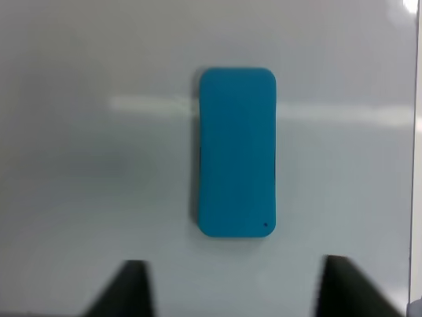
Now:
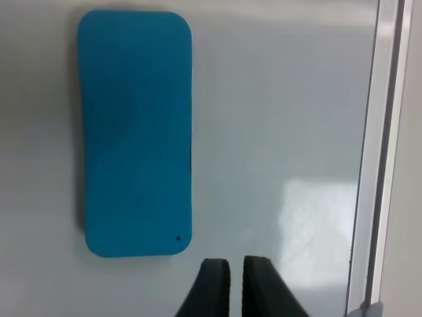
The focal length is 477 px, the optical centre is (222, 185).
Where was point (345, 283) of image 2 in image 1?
[406, 277]
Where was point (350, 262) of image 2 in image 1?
[409, 258]
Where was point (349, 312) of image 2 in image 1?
[411, 302]
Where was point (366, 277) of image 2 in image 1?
out of view
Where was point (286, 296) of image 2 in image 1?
on the gripper
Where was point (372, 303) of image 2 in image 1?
out of view
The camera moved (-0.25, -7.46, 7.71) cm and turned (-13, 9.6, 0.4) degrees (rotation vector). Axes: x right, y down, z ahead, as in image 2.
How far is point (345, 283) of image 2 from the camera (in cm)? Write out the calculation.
Match in image 1: (406, 277)
Lens distortion: small
With the camera's turn undone = (406, 277) rotated by (13, -9.6, -0.4) degrees = (317, 165)
Parallax in y = 165 - 283 = -118 px
Pixels from centre = 165 - 185 = -20 px
Depth = (focal length * move down - pixels from centre * move ahead) / parallax = (477 * (-7.46) - (-20) * 7.71) / (-118) = (-3558.42 - (-154.2)) / (-118) = -3404.22 / (-118) = 28.8 cm
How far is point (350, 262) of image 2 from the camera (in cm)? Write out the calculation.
Match in image 1: (409, 258)
Lens distortion: small
With the camera's turn undone = (409, 258) rotated by (13, -9.6, -0.4) degrees = (320, 147)
Parallax in y = 147 - 262 = -115 px
Pixels from centre = 147 - 185 = -38 px
Depth = (focal length * move down - pixels from centre * move ahead) / parallax = (477 * (-7.46) - (-38) * 7.71) / (-115) = (-3558.42 - (-292.98)) / (-115) = -3265.44 / (-115) = 28.4 cm
